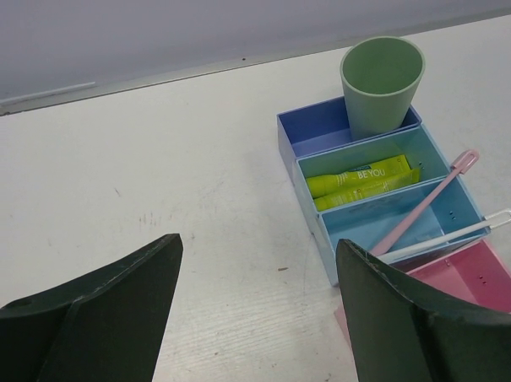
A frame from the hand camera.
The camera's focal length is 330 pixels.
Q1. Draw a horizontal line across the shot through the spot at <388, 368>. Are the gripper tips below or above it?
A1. Above.

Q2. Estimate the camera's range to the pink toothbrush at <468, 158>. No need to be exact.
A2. 0.36 meters.

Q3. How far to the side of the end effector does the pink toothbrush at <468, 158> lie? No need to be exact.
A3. Right: 0.22 meters.

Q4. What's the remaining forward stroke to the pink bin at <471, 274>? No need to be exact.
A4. 0.10 meters.

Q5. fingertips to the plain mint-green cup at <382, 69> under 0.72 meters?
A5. Yes.

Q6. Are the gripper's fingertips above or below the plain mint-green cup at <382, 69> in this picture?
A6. Below.

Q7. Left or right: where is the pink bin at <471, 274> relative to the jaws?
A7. Right.

